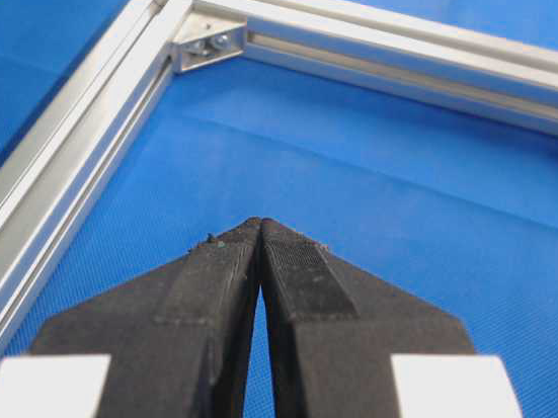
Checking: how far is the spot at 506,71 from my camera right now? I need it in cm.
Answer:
30 cm
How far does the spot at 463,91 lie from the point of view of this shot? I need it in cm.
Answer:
32 cm
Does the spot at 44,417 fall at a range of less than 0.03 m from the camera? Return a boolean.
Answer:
false
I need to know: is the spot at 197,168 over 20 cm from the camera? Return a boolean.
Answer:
true
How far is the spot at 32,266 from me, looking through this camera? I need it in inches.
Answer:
10 in
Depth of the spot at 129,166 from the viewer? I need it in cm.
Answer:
29 cm
